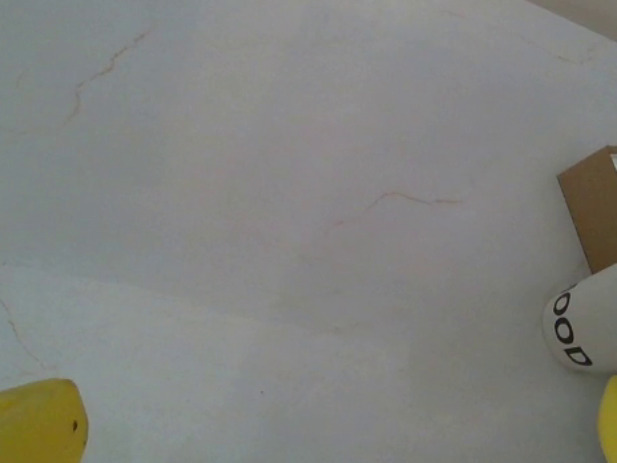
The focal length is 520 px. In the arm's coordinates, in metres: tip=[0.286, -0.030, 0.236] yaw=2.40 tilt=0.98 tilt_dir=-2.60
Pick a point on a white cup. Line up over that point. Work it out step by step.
White cup: pixel (608, 323)
Going straight down, the gripper lands at: (178, 450)
Error right in the image ≈ 0.258 m
Error up in the image ≈ 0.076 m
Image right, in the arm's axes = (cos(yaw), sin(yaw)) = (cos(2.40), sin(2.40)) = (-0.737, 0.675)
Image up, in the arm's axes = (-sin(yaw), cos(yaw)) = (-0.675, -0.737)
Move = error right × image right + error up × image up = 0.258 × (-0.737, 0.675) + 0.076 × (-0.675, -0.737) = (-0.241, 0.118) m
Goal = tip + move = (0.286, -0.030) + (-0.241, 0.118) = (0.045, 0.088) m
Distance to move = √((-0.241)² + 0.118²) = 0.268 m
Lined up to begin with (within 0.02 m)? 0.268 ≥ 0.02, so no
